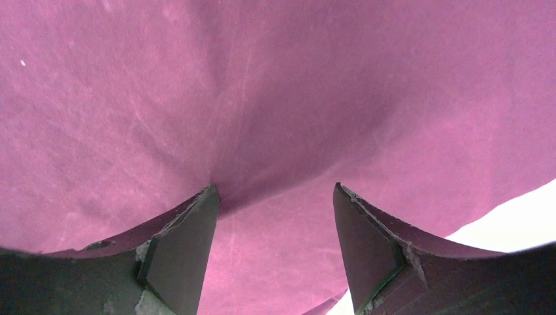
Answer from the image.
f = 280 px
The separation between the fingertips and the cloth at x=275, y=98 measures 4.9 cm.
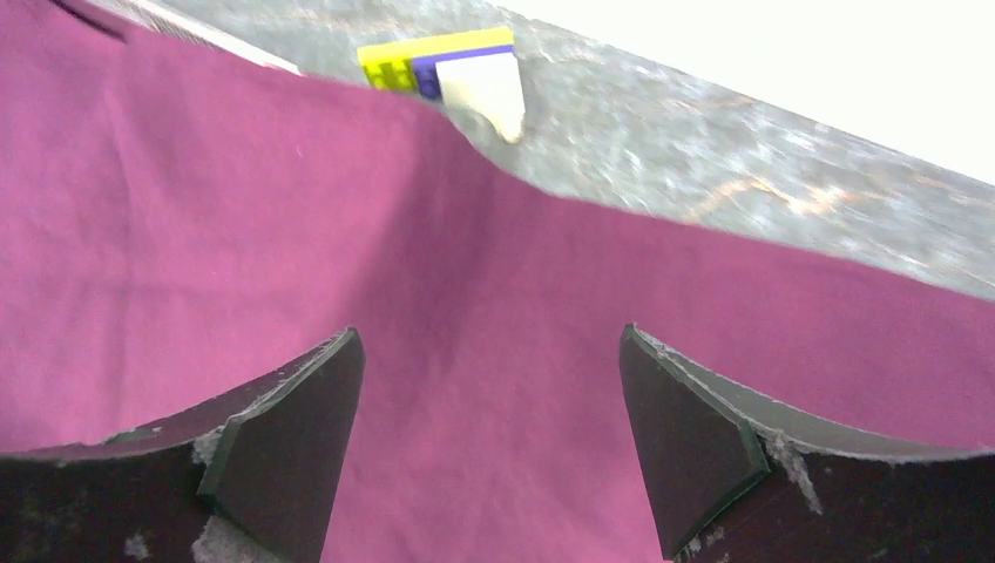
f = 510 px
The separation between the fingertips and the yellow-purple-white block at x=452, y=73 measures 21.8 cm.
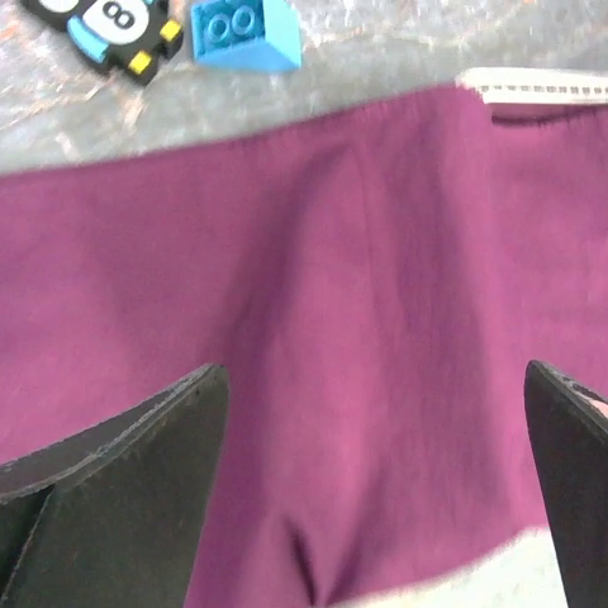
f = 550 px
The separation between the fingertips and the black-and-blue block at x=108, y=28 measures 24.4 cm.
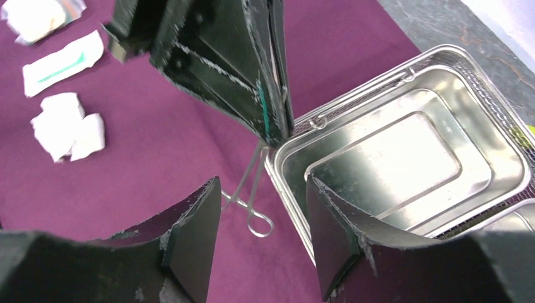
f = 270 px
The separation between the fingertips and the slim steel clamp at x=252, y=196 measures 19.4 cm.
